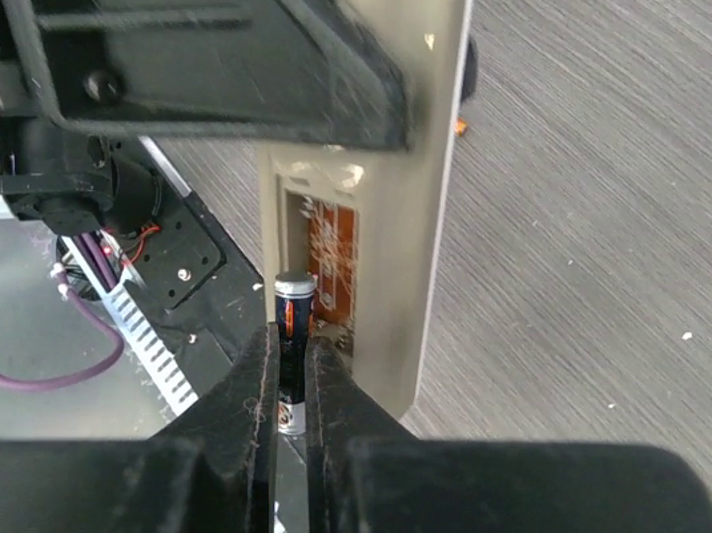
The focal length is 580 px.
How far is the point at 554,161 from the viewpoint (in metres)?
0.41

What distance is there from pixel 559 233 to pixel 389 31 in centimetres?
31.9

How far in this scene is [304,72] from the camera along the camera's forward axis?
10.9 centimetres

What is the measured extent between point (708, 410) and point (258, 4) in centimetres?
37.1

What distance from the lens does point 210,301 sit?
460 mm

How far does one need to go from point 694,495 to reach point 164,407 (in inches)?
18.69

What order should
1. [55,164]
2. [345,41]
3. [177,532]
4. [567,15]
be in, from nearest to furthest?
[177,532]
[345,41]
[55,164]
[567,15]

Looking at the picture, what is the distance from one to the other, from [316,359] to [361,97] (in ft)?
0.17

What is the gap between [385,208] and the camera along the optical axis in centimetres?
12.8

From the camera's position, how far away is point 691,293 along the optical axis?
0.37 metres

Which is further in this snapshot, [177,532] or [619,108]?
[619,108]

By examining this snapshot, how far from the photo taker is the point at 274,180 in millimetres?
139

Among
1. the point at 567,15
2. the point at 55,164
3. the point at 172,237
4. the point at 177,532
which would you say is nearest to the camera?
the point at 177,532

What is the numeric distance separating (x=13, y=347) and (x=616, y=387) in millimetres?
506

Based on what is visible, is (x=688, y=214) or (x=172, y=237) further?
(x=172, y=237)

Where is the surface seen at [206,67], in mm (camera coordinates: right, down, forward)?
(-31, -41, 118)

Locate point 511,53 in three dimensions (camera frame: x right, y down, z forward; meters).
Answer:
(0.109, -0.151, 0.421)

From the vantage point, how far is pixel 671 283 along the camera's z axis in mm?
377

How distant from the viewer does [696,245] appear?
37.6 cm

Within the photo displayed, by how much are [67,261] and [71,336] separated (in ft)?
0.23

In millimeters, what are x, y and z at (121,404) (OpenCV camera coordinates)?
(-201, 118, 472)

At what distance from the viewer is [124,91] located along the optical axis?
0.13 m

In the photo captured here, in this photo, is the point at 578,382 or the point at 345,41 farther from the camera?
the point at 578,382
